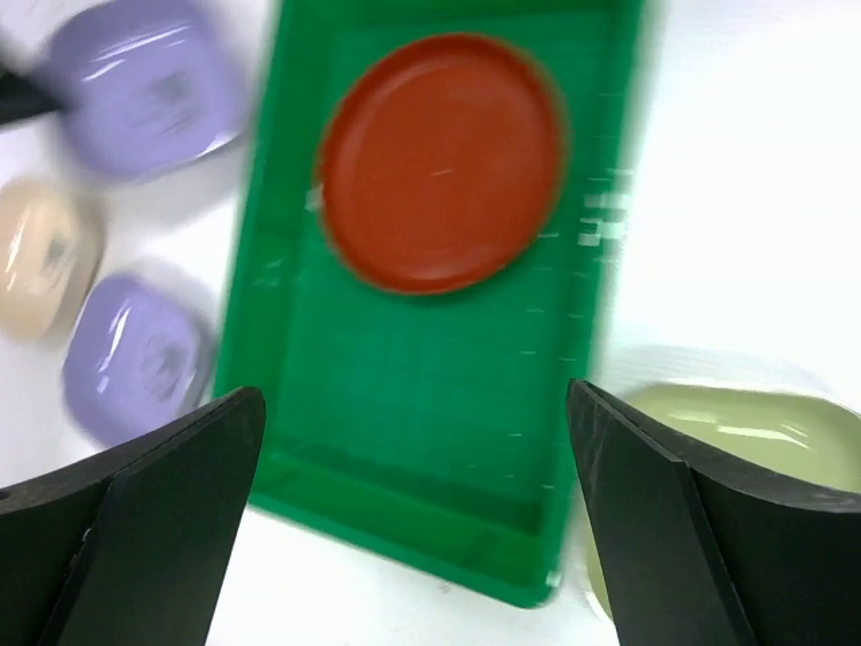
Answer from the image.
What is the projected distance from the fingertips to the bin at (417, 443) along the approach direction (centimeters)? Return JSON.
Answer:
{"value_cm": 9.0}
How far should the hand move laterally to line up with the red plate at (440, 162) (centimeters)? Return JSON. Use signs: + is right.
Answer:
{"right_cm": 1.1}
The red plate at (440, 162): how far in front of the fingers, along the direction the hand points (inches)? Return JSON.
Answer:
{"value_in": 9.2}
